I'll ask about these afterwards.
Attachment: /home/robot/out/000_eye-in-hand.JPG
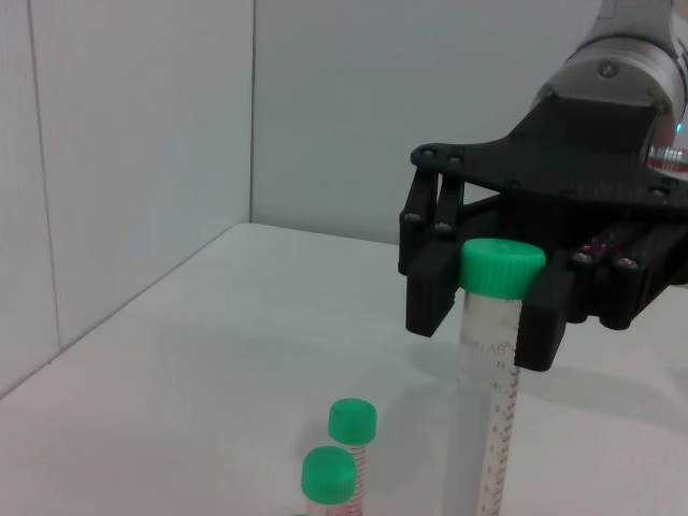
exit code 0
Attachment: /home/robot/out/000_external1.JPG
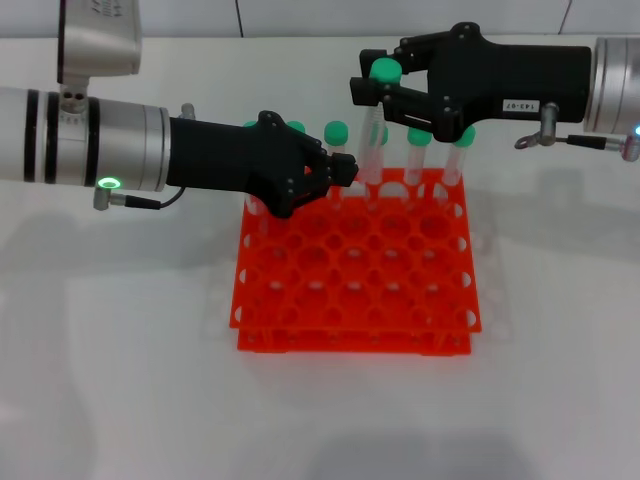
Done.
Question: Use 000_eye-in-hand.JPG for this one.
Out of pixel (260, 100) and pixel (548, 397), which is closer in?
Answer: pixel (548, 397)

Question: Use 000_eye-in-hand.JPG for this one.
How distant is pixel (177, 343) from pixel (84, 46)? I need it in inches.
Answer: 9.4 inches

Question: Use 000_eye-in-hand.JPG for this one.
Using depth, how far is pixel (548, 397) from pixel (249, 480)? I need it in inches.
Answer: 9.8 inches

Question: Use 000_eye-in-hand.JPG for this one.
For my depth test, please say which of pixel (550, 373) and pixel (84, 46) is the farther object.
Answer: pixel (550, 373)

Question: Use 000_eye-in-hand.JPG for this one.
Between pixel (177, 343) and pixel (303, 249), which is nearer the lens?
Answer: pixel (177, 343)

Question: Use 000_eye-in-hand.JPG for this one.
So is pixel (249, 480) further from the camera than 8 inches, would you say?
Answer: yep

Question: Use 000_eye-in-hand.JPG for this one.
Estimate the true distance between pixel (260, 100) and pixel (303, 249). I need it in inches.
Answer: 7.6 inches

